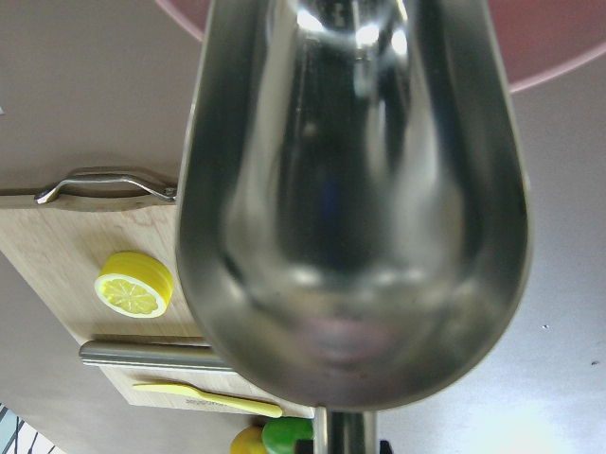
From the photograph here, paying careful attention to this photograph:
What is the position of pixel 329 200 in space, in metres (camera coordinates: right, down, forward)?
(0.006, -0.006, 0.113)

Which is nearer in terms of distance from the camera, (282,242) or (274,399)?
(282,242)

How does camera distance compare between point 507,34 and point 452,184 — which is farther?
point 507,34

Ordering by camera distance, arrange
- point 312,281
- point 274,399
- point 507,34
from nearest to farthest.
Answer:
point 312,281 → point 507,34 → point 274,399

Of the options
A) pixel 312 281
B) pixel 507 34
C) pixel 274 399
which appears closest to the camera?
pixel 312 281

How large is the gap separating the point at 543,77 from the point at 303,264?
99 millimetres

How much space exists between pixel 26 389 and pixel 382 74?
69.6 centimetres

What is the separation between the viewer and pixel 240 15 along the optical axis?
0.405 feet

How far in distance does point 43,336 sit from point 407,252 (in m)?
0.52

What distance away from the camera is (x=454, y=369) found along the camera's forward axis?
0.387 ft

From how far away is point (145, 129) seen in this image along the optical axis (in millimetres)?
289

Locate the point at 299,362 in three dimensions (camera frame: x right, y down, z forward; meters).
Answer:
(-0.001, 0.035, 0.113)

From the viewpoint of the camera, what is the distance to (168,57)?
253 millimetres

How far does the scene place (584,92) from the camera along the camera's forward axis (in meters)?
0.23

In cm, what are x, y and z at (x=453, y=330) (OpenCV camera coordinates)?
(4.0, 2.8, 11.7)

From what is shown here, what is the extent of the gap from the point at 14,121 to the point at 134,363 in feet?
0.81

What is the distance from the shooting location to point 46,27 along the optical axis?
25.1 centimetres

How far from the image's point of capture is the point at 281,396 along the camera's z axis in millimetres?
119

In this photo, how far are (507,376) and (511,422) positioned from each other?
10.0 cm

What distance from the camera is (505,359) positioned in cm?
41.2

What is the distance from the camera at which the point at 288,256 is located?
11.4 cm

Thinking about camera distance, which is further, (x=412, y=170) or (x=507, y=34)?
(x=507, y=34)

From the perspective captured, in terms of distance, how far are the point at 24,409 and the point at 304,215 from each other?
0.75 m
